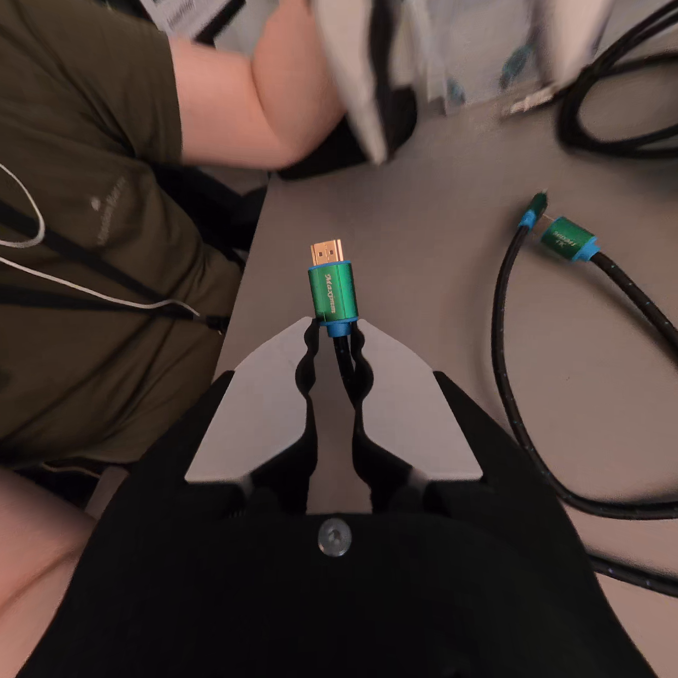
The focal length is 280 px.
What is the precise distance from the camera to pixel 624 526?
142 mm

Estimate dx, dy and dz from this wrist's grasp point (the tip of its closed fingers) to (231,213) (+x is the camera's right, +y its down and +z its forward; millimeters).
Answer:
(-225, -258, 454)

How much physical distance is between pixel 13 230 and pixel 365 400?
344mm

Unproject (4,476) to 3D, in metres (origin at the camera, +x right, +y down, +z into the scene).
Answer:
(-0.261, 0.108, 0.222)

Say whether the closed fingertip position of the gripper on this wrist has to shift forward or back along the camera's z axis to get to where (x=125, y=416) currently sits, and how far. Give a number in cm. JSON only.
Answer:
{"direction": "forward", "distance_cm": 18.0}

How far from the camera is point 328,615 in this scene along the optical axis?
4.1cm

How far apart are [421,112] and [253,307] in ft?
0.99

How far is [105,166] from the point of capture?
11.51 inches

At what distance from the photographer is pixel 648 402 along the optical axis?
15.8 centimetres

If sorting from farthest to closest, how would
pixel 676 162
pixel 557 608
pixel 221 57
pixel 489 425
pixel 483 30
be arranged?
pixel 221 57
pixel 483 30
pixel 676 162
pixel 489 425
pixel 557 608

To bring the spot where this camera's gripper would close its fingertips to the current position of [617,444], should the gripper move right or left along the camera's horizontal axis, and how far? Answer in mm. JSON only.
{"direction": "right", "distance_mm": 153}

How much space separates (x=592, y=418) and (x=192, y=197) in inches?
26.81

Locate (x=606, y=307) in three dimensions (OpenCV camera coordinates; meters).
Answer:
(0.173, -0.020, 0.184)

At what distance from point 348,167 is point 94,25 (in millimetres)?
257

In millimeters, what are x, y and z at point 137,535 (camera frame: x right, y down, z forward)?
(-38, 37, 54)

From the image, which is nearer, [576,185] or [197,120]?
[576,185]

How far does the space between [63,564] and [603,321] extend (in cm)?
40.8

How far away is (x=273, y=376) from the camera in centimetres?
9.2

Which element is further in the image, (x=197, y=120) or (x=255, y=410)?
(x=197, y=120)

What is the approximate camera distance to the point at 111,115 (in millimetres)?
286

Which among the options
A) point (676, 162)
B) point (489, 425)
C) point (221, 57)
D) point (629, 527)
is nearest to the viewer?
point (489, 425)

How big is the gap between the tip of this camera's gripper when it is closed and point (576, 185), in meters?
0.24

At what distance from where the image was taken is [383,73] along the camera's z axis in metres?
0.10

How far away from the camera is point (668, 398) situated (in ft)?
0.51

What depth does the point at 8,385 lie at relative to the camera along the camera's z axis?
0.794ft

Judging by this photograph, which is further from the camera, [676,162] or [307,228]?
[307,228]

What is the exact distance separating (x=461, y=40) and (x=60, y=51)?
1.159 feet
